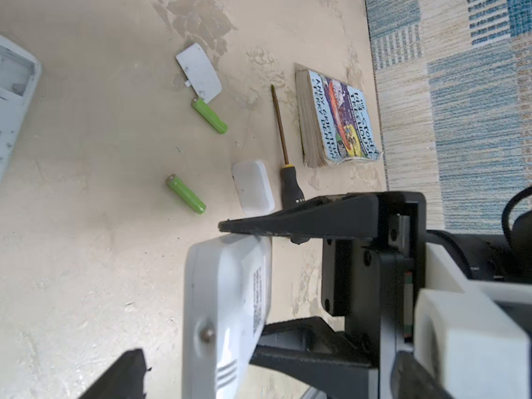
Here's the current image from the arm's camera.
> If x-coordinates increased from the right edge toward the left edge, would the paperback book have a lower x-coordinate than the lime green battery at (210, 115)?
yes
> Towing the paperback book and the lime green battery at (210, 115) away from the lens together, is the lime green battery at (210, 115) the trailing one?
yes
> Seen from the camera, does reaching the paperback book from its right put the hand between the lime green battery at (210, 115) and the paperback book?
no
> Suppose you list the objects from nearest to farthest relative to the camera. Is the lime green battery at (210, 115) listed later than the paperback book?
no
